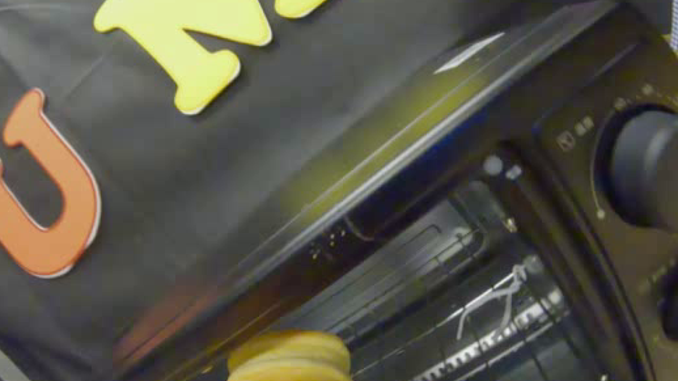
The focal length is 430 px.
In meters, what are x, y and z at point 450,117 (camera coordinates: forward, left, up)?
(0.095, -0.026, 0.020)

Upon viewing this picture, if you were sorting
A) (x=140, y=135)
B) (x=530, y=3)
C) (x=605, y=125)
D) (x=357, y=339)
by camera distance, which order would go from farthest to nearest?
(x=140, y=135), (x=530, y=3), (x=357, y=339), (x=605, y=125)

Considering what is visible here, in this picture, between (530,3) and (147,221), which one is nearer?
(530,3)

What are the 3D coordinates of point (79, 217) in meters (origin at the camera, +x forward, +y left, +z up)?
(0.582, 0.403, -0.035)

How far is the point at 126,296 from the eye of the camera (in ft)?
1.90

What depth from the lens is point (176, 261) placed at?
56.5 cm

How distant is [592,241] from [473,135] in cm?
4.6

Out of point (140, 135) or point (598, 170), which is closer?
point (598, 170)

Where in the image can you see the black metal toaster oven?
[491, 203]

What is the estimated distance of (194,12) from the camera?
0.55 m

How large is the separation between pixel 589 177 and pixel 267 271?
0.279 feet

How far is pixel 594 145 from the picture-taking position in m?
0.09

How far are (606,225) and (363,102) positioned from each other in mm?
446

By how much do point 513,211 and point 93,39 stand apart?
0.71 metres

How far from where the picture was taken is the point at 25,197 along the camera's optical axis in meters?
0.59

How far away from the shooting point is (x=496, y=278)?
25.7 cm

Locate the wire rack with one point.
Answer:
(491,346)

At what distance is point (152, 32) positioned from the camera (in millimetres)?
564

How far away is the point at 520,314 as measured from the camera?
217 mm
